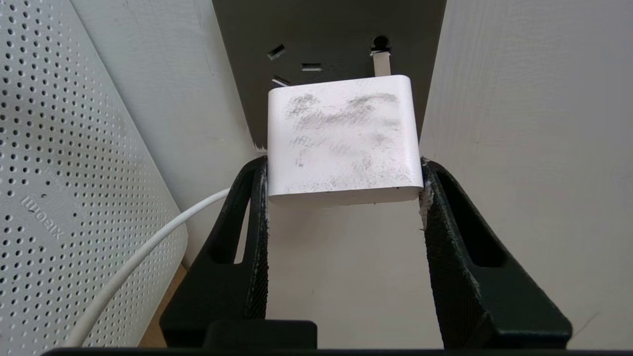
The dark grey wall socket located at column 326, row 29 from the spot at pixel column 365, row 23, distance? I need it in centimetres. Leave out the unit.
1.6

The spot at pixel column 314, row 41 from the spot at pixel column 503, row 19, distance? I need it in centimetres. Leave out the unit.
7.7

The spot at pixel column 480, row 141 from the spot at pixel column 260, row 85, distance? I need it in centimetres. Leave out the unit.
12.1

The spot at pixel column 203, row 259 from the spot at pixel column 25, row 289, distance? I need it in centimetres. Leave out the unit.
11.8

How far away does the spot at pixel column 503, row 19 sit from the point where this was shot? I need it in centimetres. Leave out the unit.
13.0

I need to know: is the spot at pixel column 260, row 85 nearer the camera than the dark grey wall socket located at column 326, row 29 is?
no

